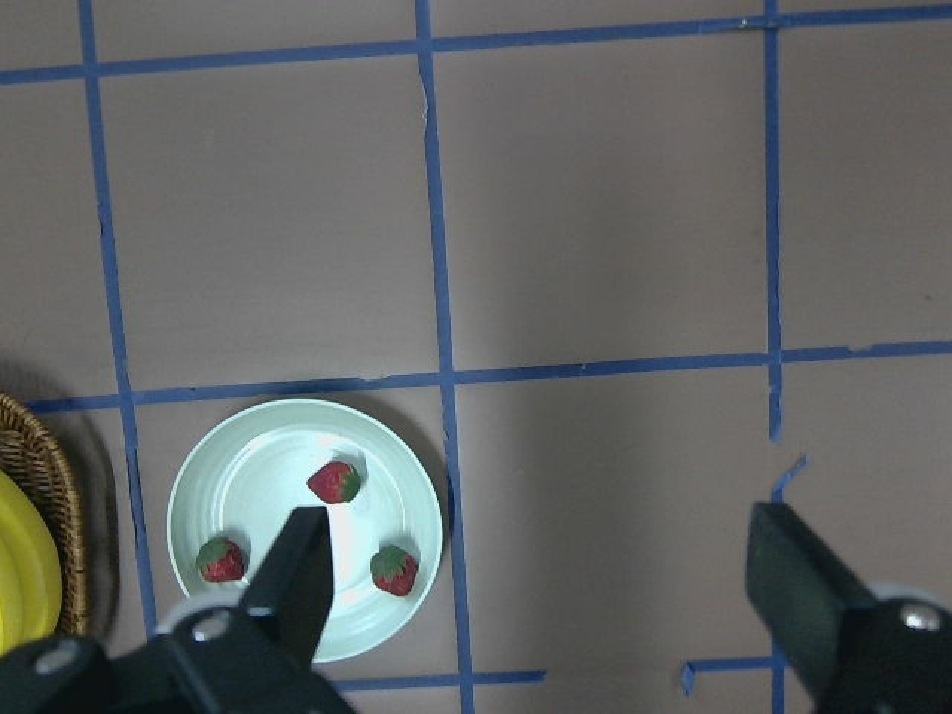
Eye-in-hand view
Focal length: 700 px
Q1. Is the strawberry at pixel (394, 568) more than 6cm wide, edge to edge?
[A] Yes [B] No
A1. [B]

